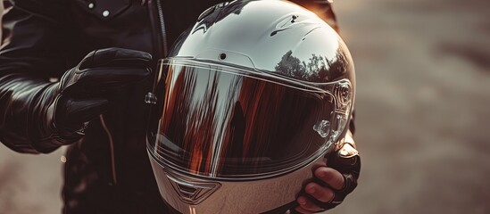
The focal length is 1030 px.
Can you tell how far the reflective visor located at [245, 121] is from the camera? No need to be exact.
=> 131 cm.
